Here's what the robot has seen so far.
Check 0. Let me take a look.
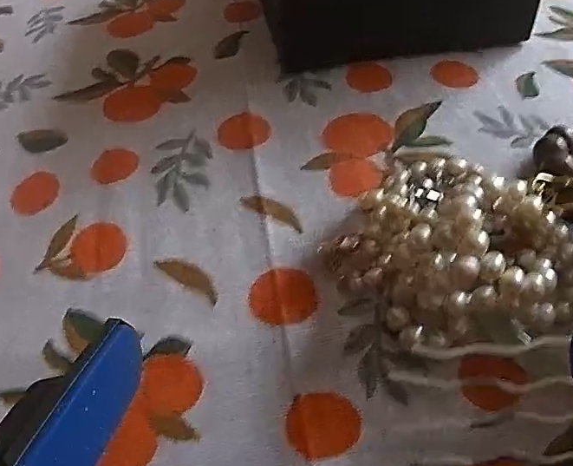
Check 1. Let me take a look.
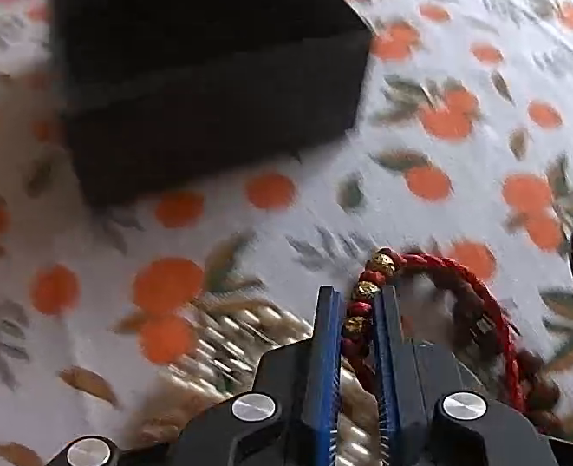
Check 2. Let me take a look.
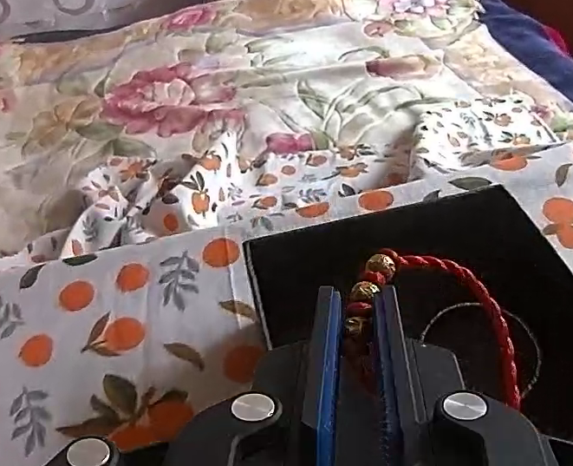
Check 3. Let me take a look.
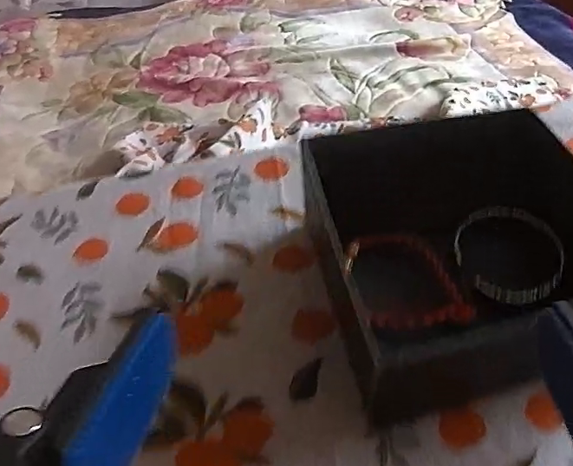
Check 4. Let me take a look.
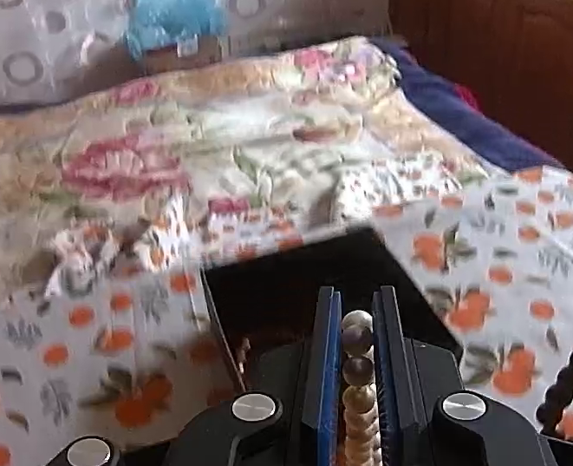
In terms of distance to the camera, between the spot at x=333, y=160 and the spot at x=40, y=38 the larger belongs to the spot at x=40, y=38.
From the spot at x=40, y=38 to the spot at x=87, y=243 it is 132.5 cm.
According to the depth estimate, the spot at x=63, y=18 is 178.8 cm from the camera.
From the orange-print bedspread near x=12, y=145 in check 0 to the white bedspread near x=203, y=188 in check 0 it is 9.6 cm.
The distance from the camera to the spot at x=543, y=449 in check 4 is 6.5 cm.
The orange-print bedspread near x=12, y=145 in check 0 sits 21.2 cm from the camera.
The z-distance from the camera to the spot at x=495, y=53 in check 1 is 29.6 cm.
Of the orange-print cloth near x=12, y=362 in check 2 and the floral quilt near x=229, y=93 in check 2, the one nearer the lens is the orange-print cloth.
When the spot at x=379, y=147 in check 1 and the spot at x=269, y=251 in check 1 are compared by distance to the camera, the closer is the spot at x=269, y=251 in check 1.
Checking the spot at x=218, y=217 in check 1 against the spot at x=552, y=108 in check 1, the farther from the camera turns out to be the spot at x=552, y=108 in check 1.
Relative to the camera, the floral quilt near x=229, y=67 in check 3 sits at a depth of 101.1 cm.
